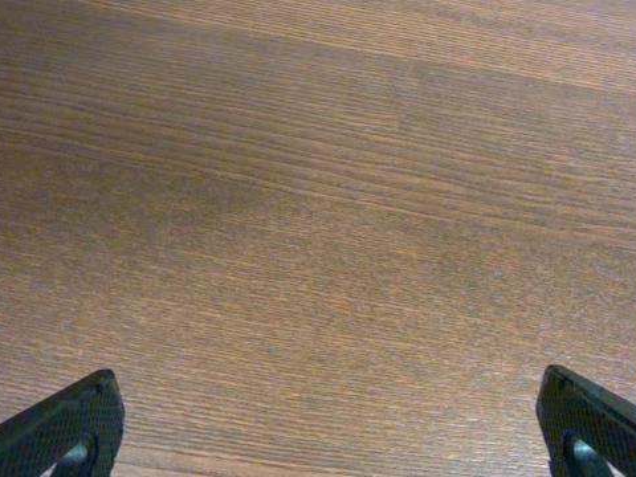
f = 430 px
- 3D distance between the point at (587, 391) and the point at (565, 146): 22.5 centimetres
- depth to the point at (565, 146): 25.8 centimetres
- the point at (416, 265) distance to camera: 23.6 centimetres
